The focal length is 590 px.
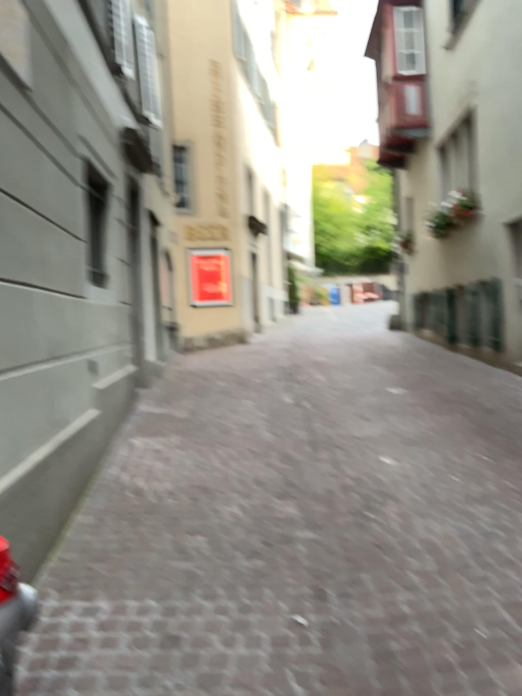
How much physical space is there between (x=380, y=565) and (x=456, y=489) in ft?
3.68

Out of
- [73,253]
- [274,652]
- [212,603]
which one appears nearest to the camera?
[274,652]

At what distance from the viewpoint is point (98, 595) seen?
2.62 meters

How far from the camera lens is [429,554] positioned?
293 centimetres

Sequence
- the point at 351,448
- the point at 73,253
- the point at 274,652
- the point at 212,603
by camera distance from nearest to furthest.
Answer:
the point at 274,652 < the point at 212,603 < the point at 73,253 < the point at 351,448

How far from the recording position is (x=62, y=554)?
3.03 meters

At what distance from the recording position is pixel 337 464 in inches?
173

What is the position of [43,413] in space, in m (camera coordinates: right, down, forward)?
(-1.13, 0.35, 3.05)

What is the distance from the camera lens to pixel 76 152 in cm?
411

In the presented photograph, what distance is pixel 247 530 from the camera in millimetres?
3312

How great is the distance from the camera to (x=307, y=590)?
8.73 ft

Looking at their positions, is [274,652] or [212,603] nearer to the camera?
[274,652]

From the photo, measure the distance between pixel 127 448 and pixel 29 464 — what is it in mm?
2150

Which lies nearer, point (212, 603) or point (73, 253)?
point (212, 603)

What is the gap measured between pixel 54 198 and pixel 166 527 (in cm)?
204

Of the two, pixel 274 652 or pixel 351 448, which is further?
pixel 351 448

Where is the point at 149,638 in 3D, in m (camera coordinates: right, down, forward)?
(-0.44, 1.15, 2.30)

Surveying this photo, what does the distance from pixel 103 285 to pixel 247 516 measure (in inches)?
94.5

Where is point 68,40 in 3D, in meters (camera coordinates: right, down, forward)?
(-1.35, -2.12, 4.07)

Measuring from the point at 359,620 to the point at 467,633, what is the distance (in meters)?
0.42

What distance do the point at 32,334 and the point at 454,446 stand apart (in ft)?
10.7

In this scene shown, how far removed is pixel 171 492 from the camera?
12.8 ft

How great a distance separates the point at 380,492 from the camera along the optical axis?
12.5ft
